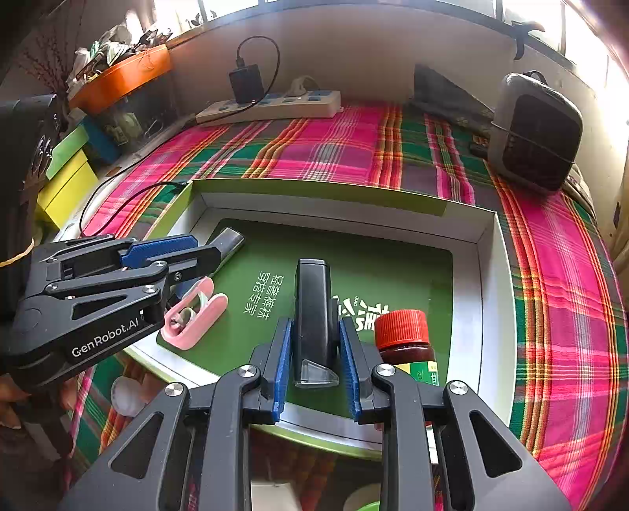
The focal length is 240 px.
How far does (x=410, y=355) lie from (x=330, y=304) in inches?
1.81

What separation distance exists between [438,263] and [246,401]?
0.468 ft

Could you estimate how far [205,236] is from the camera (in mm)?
189

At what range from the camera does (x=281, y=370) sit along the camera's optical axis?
0.080 metres

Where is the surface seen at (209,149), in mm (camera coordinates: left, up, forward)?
(147, 162, 294)

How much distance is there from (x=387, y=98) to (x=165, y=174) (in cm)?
38.1

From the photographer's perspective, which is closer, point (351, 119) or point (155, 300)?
point (155, 300)

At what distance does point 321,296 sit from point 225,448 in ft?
0.278

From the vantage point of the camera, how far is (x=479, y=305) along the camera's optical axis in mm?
129

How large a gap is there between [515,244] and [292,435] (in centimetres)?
21.7

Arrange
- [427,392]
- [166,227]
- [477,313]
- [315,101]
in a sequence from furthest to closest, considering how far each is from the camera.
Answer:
[315,101] > [166,227] > [477,313] > [427,392]

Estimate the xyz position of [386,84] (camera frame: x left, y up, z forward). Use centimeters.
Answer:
(-12.6, 30.9, 31.8)

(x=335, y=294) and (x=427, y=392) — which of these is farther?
(x=335, y=294)

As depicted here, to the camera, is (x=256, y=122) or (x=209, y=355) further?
(x=256, y=122)

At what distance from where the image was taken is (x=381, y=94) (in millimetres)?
338

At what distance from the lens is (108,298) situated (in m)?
0.073

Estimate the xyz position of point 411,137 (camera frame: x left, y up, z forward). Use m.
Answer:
(-0.126, 0.162, 0.261)

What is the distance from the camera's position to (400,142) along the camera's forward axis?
0.253 metres

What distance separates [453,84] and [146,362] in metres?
0.469

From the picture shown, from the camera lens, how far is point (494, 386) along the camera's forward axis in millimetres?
87

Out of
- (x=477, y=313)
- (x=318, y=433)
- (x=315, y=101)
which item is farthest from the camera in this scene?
(x=315, y=101)

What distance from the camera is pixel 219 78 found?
376 millimetres

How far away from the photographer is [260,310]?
0.147 m
